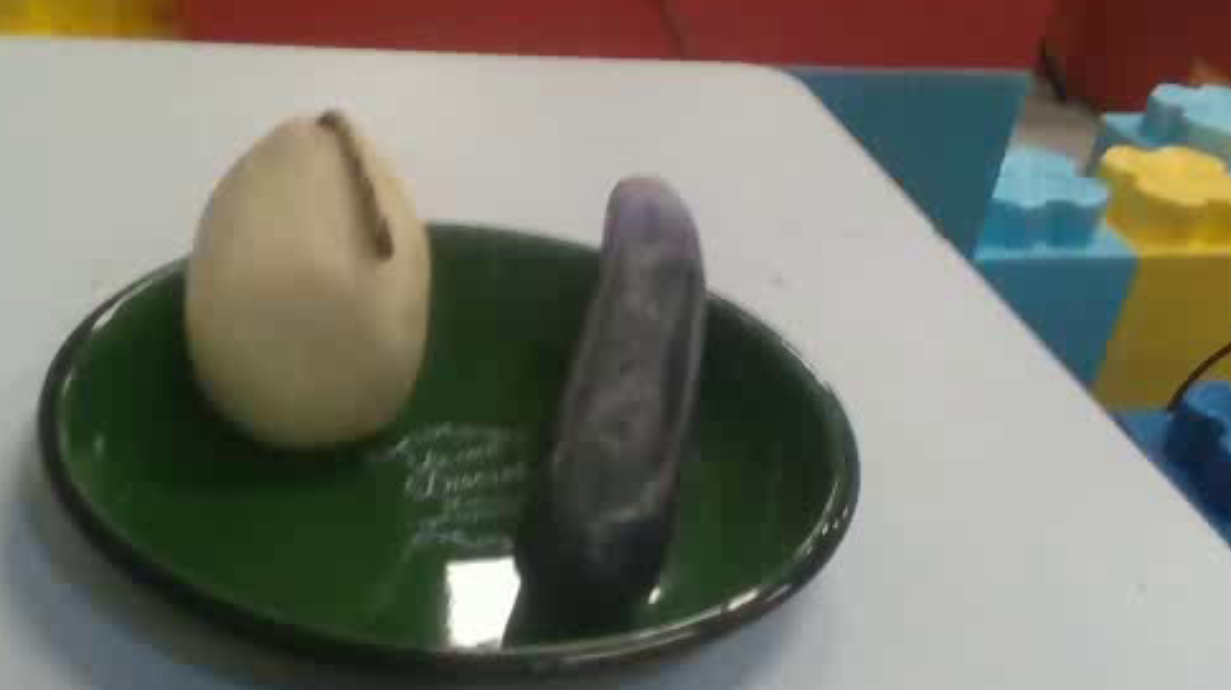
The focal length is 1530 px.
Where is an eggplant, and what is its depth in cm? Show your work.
Position in the image: (597, 518)
Endpoints: (565, 381), (692, 417)
Size in the image = sqrt((692 - 565)^2 + (417 - 381)^2) = 132 px
Physical size ≈ 3.6 cm
Distance from the camera = focal length * physical size / size in the image = 1530 * 3.6 / 132 = 41.7 cm
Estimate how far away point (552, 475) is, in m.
0.399
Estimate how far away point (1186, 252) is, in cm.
128.2
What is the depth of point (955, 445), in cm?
50.9
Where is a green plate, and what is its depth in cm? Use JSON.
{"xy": [361, 556], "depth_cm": 41.8}
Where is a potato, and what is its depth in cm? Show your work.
Position in the image: (310, 265)
Endpoints: (308, 120), (308, 447)
Size in the image = 447 - 120 = 327 px
Physical size ≈ 9.0 cm
Distance from the camera = focal length * physical size / size in the image = 1530 * 9.0 / 327 = 42.1 cm
